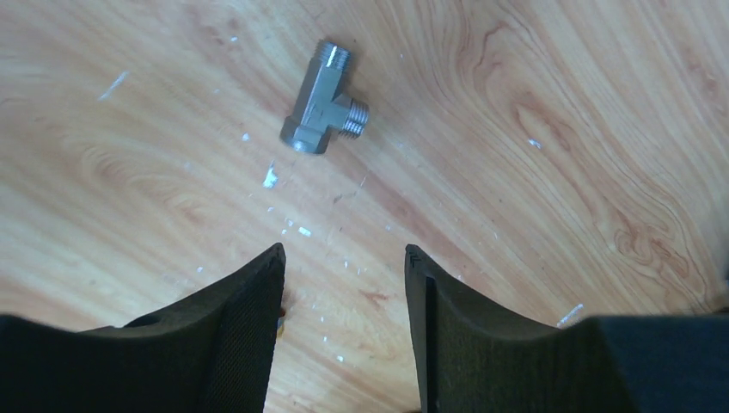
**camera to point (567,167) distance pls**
23 cm from the camera.

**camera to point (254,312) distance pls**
10 cm from the camera.

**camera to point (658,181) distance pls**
24 cm from the camera.

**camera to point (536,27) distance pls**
19 cm from the camera.

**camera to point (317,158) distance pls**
22 cm from the camera.

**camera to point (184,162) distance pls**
21 cm from the camera.

